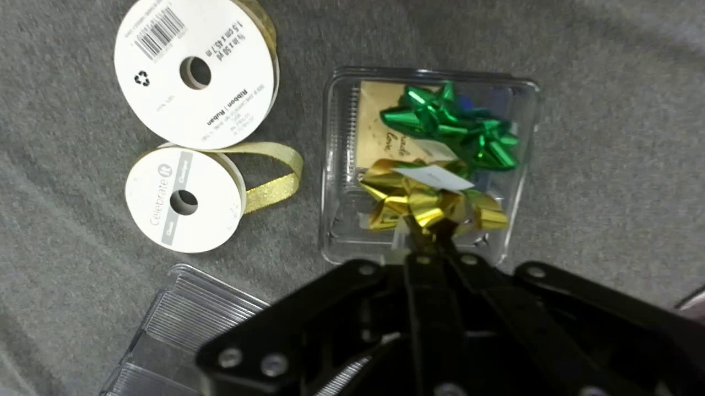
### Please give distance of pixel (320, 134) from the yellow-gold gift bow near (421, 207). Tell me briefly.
Roughly 15.1 centimeters.

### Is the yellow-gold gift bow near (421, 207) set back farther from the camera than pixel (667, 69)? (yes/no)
no

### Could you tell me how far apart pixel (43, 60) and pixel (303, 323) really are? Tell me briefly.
Around 29.2 centimeters, point to point.

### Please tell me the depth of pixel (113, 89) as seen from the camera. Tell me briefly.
28.1 centimeters or so.

